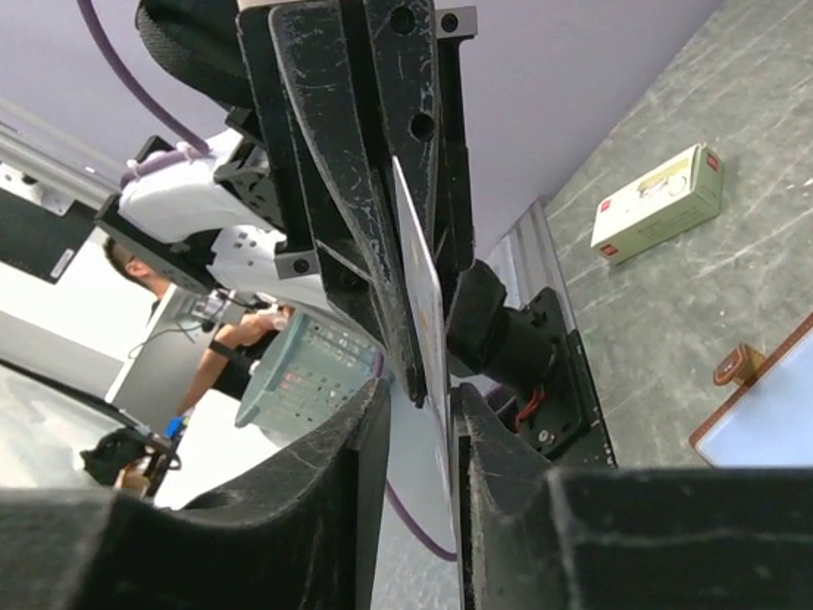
(1) how far forward must the claw go to be level with the small box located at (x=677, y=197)
Roughly is fine. Say it as you would aloud.
Solution: Twenty-seven centimetres.
(2) Does the small box lie on the left-hand or right-hand side of the gripper?
Solution: Right.
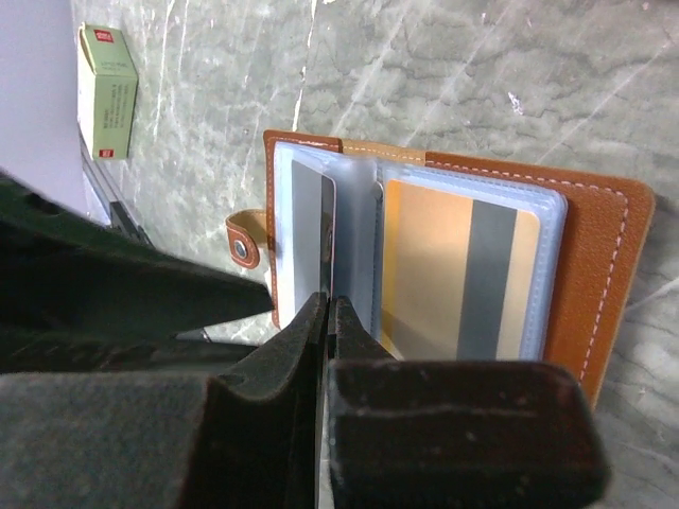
(3) how far forward must the claw go to be level with the small pale-green box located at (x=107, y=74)
Roughly is fine. Say it as you would aloud.
Solution: Twenty-four centimetres.
(4) Does the small pale-green box lie on the left-hand or right-hand side of the gripper?
Solution: Left.
